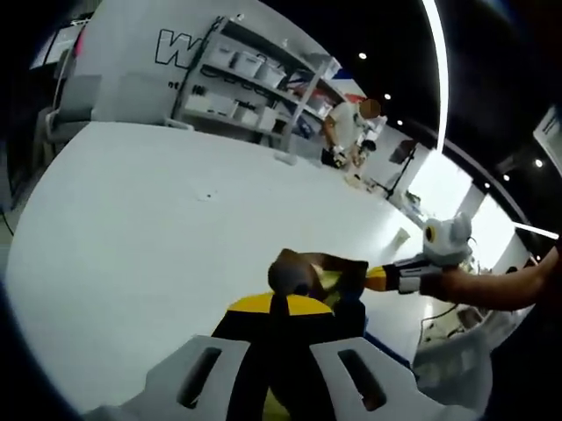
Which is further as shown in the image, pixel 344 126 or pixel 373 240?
pixel 344 126

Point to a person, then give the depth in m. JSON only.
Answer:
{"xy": [347, 128], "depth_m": 1.678}

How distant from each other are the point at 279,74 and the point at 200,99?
1.005 meters

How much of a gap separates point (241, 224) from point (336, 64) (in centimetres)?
309.2

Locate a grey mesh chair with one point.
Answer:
[457, 368]

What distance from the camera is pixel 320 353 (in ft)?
0.159

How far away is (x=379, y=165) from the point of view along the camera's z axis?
4.935 m

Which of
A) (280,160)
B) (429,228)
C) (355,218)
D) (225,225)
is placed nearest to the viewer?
(429,228)

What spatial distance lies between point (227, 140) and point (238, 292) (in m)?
0.853

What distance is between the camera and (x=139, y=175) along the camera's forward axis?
0.342 m

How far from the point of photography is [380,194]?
1.847 meters

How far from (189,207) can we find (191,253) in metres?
0.126

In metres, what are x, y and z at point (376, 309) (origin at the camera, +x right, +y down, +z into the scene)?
(0.207, 0.222, 0.339)

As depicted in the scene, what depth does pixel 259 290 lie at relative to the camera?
0.889 feet

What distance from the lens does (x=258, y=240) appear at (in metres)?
0.374

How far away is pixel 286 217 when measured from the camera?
0.510 metres

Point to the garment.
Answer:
(304, 272)

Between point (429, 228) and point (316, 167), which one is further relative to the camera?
point (316, 167)

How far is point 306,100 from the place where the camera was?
222.0 cm

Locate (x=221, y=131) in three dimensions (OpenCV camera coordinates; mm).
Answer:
(-907, -1150, 2428)
